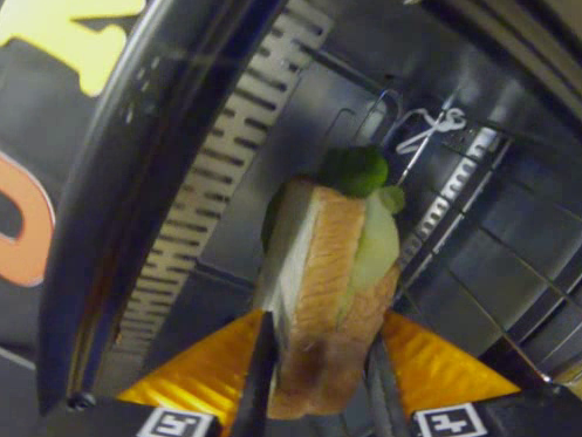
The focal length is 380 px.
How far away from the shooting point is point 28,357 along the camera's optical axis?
65.9cm

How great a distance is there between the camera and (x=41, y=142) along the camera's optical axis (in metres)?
0.501

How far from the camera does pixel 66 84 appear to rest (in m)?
0.471

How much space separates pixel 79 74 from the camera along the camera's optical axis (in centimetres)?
46.6

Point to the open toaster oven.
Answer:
[216,36]

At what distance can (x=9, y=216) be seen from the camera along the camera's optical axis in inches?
21.51

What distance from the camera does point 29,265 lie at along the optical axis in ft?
1.896

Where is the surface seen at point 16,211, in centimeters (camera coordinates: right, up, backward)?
(-47.5, -0.5, -54.2)

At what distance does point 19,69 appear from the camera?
0.465 metres

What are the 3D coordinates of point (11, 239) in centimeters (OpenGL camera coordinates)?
(-50.8, -6.4, -56.2)

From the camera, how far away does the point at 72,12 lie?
0.434 meters
